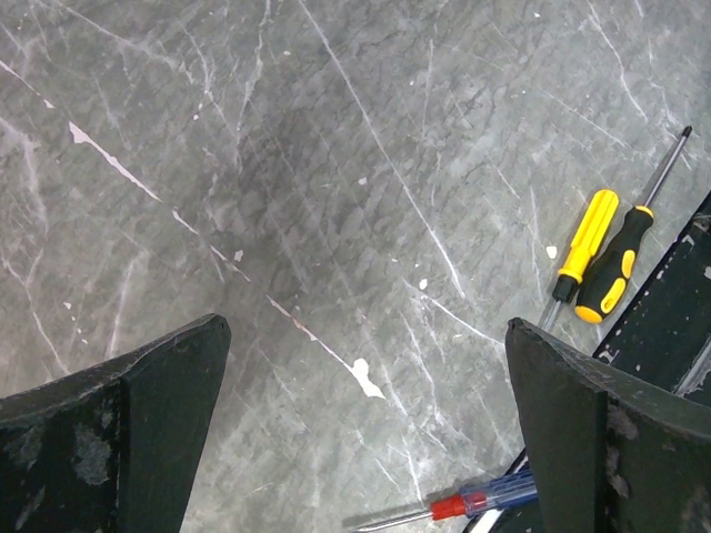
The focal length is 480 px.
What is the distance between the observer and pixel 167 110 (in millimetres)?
397

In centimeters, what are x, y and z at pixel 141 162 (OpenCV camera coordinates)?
(-16.8, -8.2, 38.7)

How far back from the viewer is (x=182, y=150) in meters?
0.389

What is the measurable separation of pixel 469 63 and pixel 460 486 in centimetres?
33.9

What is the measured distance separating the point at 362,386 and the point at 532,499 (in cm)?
14.1

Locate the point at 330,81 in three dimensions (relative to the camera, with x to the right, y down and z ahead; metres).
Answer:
(-0.020, -0.154, 0.402)

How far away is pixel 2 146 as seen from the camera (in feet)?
1.279

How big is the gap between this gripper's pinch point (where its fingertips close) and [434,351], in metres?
0.218

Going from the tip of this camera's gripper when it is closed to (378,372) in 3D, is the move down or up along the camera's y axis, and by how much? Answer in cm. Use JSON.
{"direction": "down", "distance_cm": 6.0}

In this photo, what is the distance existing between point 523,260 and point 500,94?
144 mm

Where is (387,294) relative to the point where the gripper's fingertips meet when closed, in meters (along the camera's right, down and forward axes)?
(0.021, 0.003, 0.215)

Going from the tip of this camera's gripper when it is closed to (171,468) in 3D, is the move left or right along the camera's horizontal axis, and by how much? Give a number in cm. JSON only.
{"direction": "left", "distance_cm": 4.6}

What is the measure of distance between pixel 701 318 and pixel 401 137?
0.912 ft

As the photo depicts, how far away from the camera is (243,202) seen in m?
0.380

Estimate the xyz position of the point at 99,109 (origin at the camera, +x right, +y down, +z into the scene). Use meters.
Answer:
(-0.205, -0.126, 0.396)

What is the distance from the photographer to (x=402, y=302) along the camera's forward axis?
0.363 metres

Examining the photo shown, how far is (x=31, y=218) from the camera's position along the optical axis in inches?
14.86

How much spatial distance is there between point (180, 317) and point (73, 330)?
0.077 m

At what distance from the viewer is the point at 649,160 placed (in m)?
0.387

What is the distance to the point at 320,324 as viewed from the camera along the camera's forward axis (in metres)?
0.360

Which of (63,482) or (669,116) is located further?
(669,116)

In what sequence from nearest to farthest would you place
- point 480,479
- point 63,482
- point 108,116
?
point 63,482 → point 480,479 → point 108,116

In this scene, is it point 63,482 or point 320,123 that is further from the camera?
point 320,123

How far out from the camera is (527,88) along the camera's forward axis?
0.401 m

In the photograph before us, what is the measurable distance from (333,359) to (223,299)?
93 mm

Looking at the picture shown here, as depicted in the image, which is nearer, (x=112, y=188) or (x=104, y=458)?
(x=104, y=458)

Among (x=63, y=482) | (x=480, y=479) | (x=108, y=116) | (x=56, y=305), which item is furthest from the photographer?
(x=108, y=116)
